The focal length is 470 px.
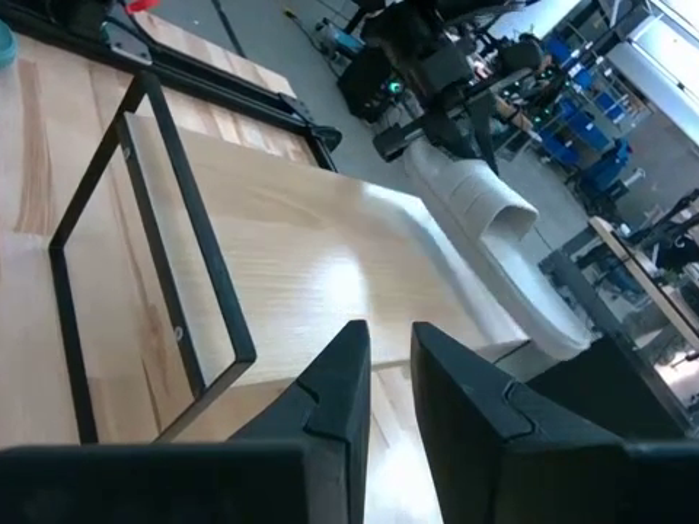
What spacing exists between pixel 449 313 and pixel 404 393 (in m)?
0.18

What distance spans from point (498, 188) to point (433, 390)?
1.339ft

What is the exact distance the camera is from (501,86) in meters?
0.48

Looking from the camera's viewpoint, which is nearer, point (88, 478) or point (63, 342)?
point (88, 478)

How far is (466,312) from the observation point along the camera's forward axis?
17.89 inches

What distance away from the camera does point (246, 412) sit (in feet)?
1.35

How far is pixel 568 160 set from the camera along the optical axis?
4.86 meters

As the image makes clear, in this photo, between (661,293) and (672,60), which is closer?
(661,293)

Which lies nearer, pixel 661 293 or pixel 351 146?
pixel 661 293

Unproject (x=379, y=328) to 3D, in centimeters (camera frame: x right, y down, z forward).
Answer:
(2.2, 4.8, 34.4)

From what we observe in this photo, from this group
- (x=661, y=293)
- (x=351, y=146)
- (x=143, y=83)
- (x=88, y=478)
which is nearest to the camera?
(x=88, y=478)

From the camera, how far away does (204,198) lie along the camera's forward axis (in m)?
0.30

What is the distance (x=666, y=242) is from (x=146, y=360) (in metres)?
3.50

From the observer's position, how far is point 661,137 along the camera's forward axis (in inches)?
174.59

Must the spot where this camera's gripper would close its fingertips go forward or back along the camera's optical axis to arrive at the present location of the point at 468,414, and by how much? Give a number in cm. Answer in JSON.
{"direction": "back", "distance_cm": 3.9}

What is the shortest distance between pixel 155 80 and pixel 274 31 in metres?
3.96

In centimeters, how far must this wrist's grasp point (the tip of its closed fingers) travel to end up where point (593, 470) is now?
6.8

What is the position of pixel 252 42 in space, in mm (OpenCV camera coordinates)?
(-685, -1554, 3351)

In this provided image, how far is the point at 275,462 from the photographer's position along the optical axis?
1.40 inches

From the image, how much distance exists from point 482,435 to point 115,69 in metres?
0.67

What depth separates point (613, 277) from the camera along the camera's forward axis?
3072 mm

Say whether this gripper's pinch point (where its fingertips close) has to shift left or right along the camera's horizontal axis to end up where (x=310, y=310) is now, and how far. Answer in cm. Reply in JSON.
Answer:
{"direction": "left", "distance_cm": 3.7}

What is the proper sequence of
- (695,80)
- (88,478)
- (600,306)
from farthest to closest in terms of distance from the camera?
(695,80), (600,306), (88,478)

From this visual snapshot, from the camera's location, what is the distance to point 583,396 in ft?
8.20

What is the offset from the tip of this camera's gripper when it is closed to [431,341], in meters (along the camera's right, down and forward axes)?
(0.004, -0.002, -0.016)

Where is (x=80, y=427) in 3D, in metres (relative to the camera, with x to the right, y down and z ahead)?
(-0.179, 0.110, 0.318)

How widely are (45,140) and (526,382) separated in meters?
2.76
